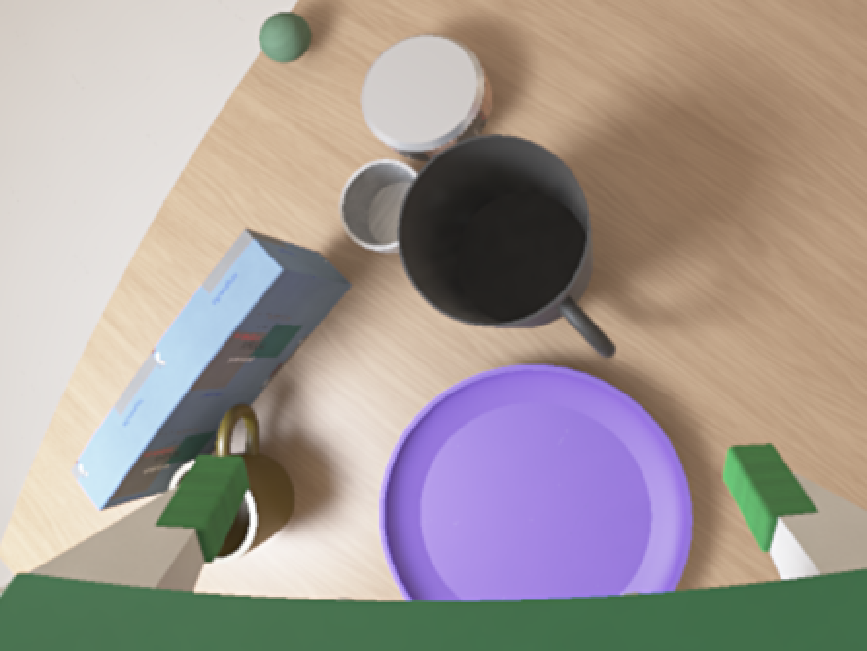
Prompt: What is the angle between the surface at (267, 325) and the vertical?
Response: Roughly 0 degrees

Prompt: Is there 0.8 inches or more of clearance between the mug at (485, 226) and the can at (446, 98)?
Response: Yep

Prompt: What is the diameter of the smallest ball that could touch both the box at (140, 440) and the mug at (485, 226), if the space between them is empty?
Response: Roughly 2.8 inches

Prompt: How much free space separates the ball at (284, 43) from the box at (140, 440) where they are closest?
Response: Roughly 5.7 inches

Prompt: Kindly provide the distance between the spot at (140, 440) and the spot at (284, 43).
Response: Roughly 11.5 inches

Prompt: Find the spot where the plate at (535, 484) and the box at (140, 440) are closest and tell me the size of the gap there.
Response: Roughly 3.8 inches

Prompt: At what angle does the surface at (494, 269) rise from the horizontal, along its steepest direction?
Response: Roughly 0 degrees

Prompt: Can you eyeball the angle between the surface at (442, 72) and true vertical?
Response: Roughly 90 degrees

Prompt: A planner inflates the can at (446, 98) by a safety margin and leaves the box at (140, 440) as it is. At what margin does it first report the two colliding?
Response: Roughly 3.5 inches

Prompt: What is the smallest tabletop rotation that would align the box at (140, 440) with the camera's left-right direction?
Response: Roughly 46 degrees

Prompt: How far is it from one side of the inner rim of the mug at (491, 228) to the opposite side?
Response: Roughly 3.7 inches

